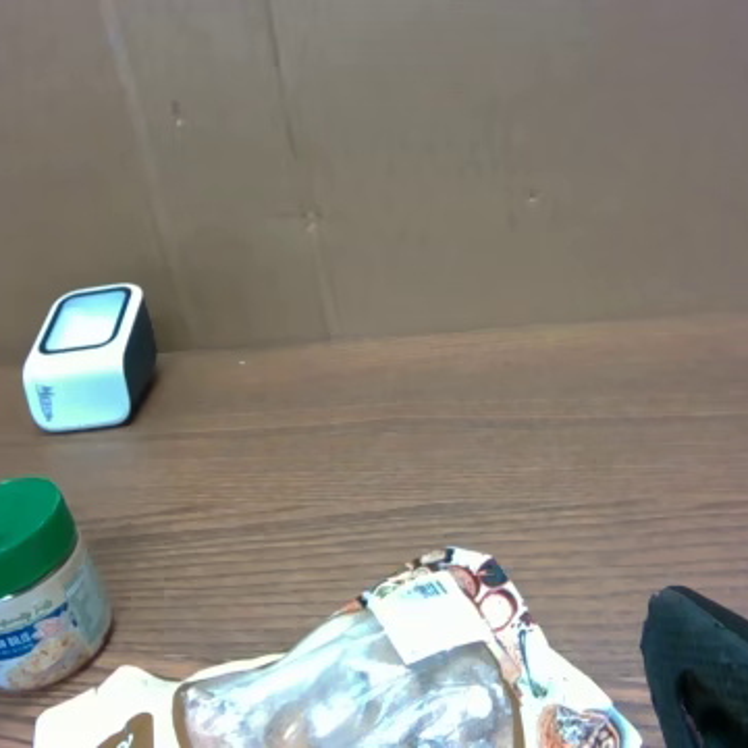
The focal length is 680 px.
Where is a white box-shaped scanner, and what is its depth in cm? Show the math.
Pixel: (88, 372)
Edge pixels: (25, 365), (153, 350)
Apparent span = sqrt((153 - 25)**2 + (365 - 350)**2) = 129 px
Real span ~ 10.8 cm
Depth = focal length * real span / apparent span = 680 * 10.8 / 129 = 56.9 cm
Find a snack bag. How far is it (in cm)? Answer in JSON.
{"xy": [429, 668], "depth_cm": 26.2}
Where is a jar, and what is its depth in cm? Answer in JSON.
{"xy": [1, 543], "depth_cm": 29.9}
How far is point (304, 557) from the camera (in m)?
0.38
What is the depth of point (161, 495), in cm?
46.4
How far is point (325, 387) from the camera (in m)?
0.57
